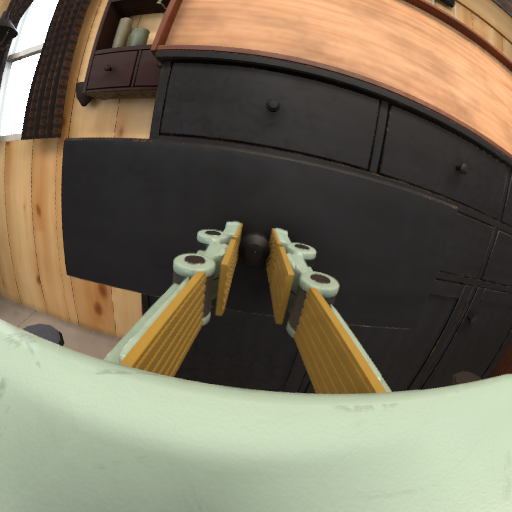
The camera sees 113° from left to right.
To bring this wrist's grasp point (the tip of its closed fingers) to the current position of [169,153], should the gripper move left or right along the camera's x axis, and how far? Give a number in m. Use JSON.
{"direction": "left", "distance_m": 0.073}

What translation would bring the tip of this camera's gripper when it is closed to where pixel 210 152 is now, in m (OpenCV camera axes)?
(-0.037, -0.084, 0.004)

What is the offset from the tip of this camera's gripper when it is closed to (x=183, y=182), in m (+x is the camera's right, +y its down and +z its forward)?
(-0.061, -0.061, 0.013)

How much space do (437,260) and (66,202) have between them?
0.40 meters

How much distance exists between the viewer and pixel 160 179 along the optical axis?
8.34 inches

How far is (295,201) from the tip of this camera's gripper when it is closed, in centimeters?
6.0

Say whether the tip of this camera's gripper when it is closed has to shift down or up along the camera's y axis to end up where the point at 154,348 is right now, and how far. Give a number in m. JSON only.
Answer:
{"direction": "down", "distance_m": 0.030}

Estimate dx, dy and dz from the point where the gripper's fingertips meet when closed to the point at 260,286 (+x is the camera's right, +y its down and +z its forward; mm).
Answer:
(6, 31, 47)

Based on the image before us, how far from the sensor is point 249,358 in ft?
2.11

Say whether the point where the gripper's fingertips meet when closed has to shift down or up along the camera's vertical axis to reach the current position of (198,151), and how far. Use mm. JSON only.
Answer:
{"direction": "up", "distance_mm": 86}

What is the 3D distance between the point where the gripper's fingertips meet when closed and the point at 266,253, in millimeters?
10

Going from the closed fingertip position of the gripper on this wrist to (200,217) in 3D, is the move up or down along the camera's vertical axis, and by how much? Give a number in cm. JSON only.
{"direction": "up", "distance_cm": 3.1}

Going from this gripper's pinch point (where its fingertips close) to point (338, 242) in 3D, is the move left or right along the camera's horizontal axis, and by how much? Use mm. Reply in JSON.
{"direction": "right", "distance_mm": 77}

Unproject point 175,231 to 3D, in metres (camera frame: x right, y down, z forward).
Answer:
(-0.073, -0.022, 0.228)

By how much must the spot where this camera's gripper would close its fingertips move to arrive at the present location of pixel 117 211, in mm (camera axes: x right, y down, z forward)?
(-130, -40, 21)

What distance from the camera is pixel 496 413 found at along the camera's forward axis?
0.03 meters

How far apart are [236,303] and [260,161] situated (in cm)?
13.6

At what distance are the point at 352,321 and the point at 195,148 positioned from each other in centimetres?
23.1

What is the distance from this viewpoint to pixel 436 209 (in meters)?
0.22

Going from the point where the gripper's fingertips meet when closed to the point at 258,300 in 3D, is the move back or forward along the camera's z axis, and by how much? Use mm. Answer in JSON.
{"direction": "forward", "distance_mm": 52}
